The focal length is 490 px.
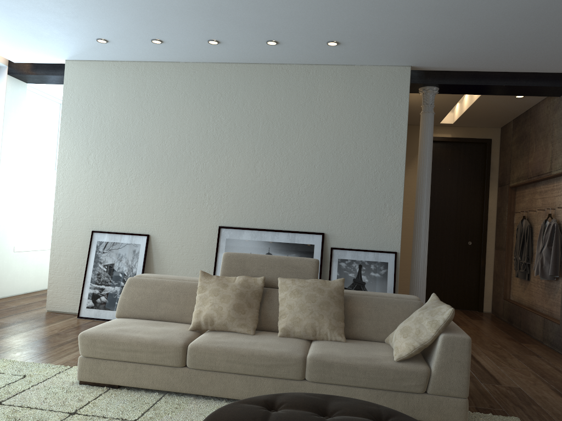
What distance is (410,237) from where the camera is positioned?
8020mm

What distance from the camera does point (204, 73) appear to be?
557 centimetres

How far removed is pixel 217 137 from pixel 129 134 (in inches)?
41.5

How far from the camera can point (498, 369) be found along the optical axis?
4450 millimetres

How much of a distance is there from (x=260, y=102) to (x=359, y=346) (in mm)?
3107

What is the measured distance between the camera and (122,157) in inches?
223

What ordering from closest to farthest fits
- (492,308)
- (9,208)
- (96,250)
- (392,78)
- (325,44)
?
(325,44), (392,78), (96,250), (9,208), (492,308)

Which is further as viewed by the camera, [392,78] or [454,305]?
[454,305]

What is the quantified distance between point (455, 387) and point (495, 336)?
3430mm

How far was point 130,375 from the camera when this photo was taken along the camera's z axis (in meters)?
3.25

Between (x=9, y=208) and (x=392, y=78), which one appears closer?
(x=392, y=78)

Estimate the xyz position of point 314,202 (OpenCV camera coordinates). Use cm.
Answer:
(36, -9, 533)

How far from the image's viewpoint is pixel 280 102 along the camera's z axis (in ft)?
17.8

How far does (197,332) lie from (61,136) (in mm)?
3494

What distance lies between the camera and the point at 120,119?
569cm

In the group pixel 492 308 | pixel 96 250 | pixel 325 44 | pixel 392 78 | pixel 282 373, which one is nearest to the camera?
pixel 282 373

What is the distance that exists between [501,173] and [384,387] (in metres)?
5.73

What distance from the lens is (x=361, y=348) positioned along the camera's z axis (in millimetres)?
3310

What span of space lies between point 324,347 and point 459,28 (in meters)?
2.96

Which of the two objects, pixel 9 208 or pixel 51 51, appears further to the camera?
pixel 9 208

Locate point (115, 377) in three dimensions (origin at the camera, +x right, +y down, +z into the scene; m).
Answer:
(-1.11, 1.12, 3.26)

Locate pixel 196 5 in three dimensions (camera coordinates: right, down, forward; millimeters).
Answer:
(-714, -1732, 4100)

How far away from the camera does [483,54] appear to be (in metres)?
4.78
